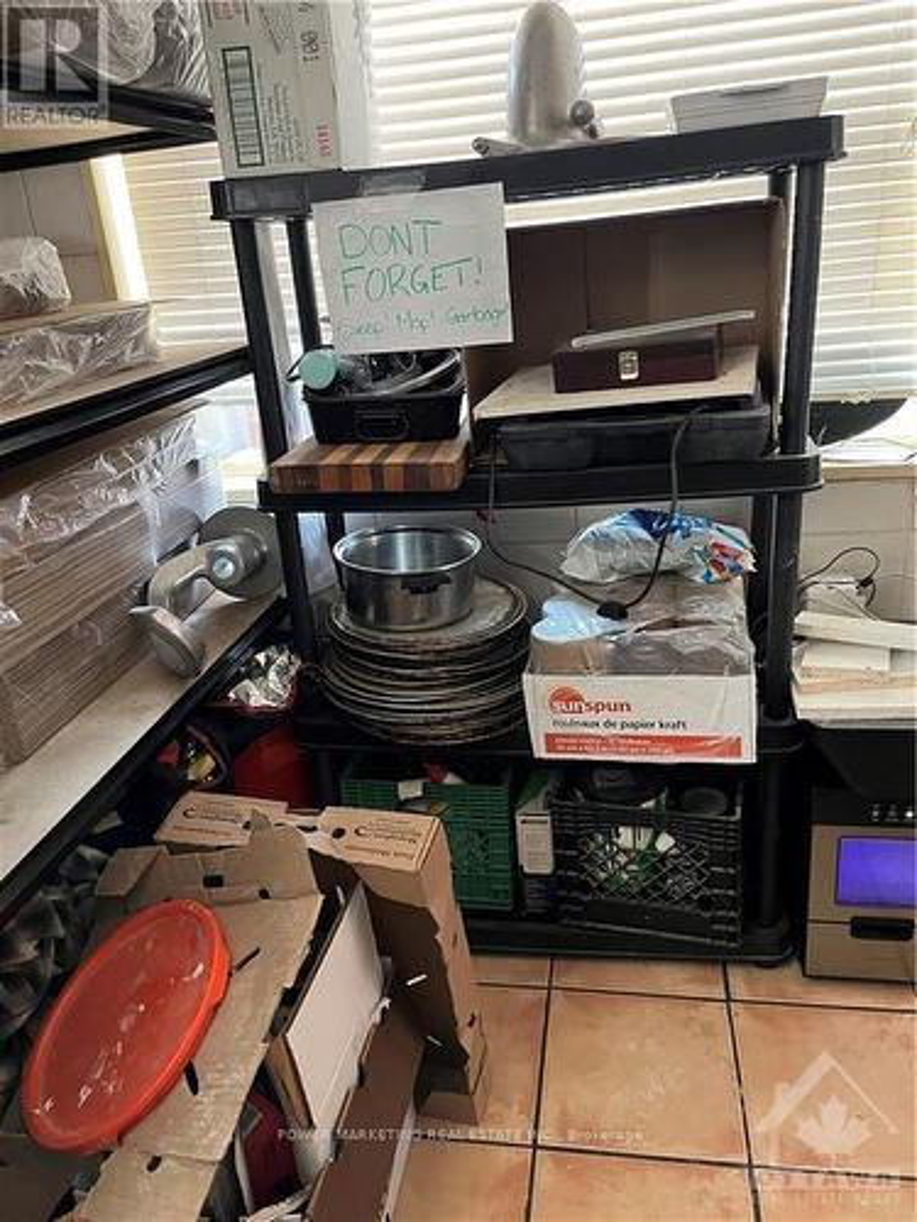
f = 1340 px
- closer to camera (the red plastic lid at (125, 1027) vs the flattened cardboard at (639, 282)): the red plastic lid
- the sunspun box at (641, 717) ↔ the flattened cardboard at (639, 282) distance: 0.68 m
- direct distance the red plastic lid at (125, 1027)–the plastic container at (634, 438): 0.99 m
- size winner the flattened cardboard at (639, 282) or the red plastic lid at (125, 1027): the flattened cardboard
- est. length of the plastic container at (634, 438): 0.36 m
